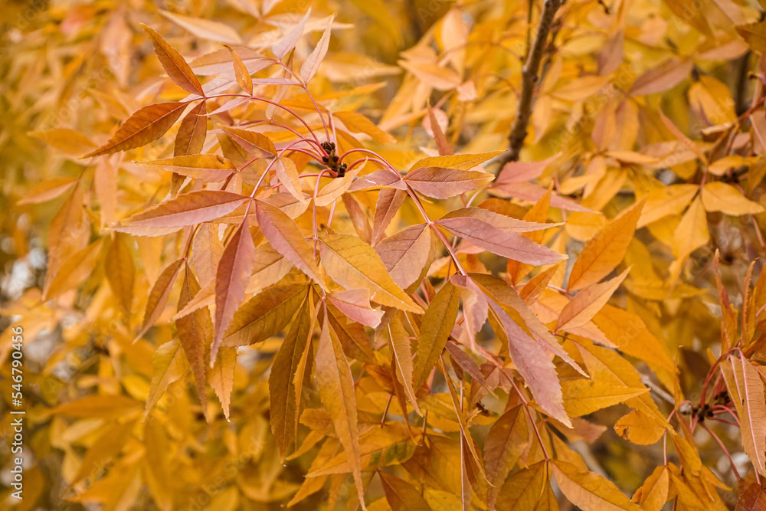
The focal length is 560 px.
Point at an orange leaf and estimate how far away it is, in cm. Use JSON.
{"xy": [142, 128], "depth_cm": 30.1}
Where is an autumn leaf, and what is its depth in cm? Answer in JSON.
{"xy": [181, 213], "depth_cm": 26.0}
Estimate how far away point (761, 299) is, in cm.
32.6
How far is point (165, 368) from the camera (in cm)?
32.8
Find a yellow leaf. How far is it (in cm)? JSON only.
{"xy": [362, 270], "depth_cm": 25.9}
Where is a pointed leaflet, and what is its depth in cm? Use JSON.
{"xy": [286, 378], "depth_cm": 28.7}
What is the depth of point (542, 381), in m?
0.249
